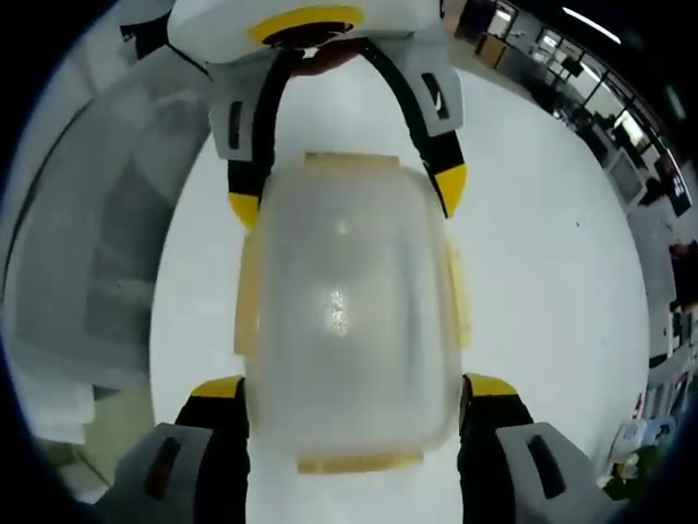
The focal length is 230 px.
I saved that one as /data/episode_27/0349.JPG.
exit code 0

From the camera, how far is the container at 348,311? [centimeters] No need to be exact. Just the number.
12
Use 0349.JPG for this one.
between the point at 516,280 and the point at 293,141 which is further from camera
point at 293,141
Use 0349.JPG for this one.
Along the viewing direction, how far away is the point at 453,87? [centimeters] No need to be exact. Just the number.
7
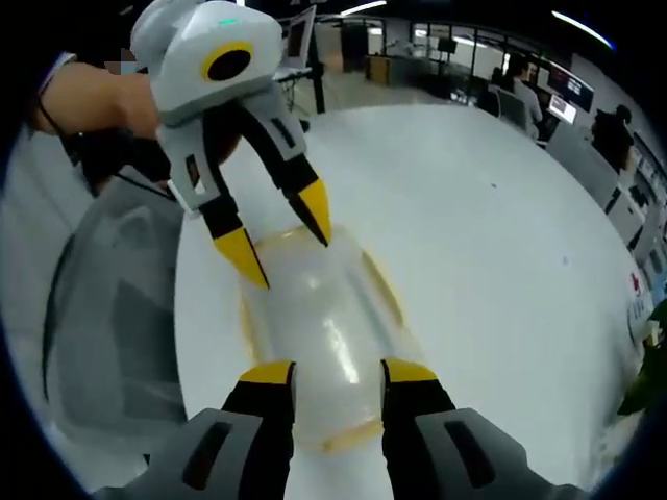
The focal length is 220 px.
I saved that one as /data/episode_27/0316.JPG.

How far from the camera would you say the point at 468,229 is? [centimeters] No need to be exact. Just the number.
28
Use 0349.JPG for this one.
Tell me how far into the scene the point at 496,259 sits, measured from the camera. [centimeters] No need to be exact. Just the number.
21
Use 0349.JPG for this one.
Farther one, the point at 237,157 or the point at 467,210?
point at 467,210
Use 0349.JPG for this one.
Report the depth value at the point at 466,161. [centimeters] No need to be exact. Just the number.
25
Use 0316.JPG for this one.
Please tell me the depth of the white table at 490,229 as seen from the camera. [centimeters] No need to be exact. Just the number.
28
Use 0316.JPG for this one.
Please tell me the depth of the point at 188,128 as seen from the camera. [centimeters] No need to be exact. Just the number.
10
